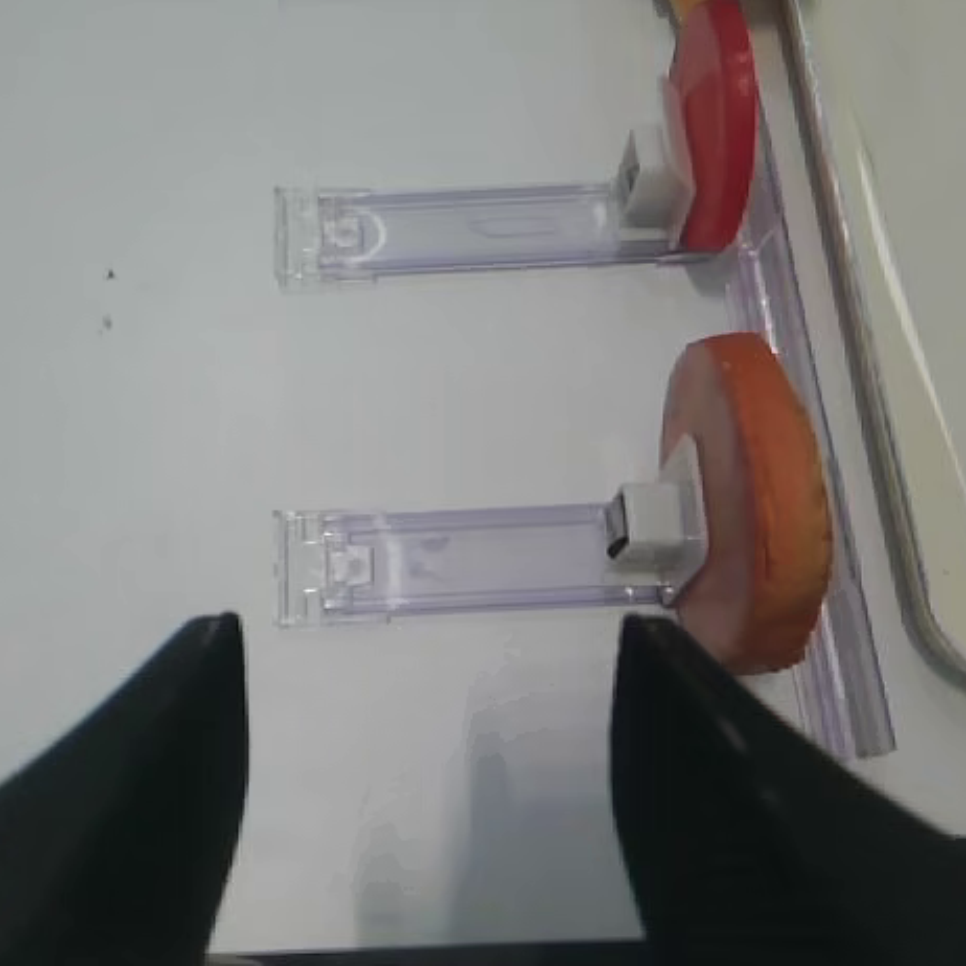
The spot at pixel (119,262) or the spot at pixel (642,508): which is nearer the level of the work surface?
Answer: the spot at pixel (119,262)
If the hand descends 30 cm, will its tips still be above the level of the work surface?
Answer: no
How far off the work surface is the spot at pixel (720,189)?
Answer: 5.9 cm
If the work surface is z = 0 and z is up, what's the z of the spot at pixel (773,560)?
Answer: 9.2 cm
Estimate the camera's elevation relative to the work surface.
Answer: 33.3 cm
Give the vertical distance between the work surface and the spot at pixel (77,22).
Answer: 0.0 cm
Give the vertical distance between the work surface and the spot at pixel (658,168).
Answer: 4.3 cm
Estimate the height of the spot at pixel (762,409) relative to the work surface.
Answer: 9.6 cm
